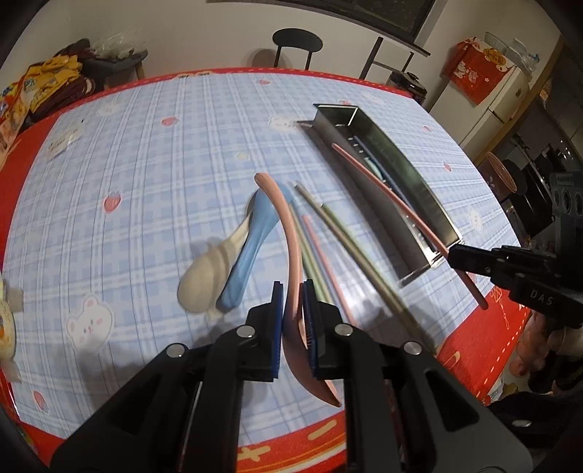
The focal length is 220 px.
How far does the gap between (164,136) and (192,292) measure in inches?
9.14

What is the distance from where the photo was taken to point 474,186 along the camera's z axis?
0.414 metres

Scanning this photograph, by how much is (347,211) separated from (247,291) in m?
0.150

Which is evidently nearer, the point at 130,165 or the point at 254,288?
the point at 254,288

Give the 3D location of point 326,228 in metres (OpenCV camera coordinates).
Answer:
(0.039, -0.006, 0.246)

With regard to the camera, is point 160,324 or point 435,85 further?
point 435,85

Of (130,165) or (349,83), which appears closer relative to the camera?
(130,165)

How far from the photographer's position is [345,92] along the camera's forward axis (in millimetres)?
454

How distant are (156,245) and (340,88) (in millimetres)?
527

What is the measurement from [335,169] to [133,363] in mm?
328

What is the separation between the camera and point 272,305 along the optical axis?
99 mm

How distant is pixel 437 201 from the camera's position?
263 millimetres

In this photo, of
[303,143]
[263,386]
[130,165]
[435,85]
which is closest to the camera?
[263,386]

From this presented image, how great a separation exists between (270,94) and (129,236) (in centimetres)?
35.1

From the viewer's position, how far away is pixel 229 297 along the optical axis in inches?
6.83

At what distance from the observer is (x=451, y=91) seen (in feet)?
4.058

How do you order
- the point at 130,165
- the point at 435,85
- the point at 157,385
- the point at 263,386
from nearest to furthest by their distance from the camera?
the point at 157,385
the point at 263,386
the point at 130,165
the point at 435,85

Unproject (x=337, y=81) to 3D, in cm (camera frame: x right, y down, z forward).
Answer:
(12.1, -40.5, 48.8)

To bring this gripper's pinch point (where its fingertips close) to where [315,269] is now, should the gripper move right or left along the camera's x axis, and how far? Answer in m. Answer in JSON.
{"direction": "right", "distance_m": 0.023}

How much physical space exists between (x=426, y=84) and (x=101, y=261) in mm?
2296

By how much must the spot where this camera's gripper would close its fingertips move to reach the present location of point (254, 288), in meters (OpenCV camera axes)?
(-0.033, 0.015, 0.066)

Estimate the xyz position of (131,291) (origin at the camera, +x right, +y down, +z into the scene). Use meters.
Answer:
(-0.148, 0.053, 0.164)

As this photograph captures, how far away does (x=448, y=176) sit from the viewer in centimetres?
38.8

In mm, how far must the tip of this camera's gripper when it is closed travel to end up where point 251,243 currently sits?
89

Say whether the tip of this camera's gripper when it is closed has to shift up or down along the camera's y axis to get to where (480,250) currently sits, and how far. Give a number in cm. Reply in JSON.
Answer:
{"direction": "up", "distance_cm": 2.1}

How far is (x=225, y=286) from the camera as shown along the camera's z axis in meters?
0.180

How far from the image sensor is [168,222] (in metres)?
0.205
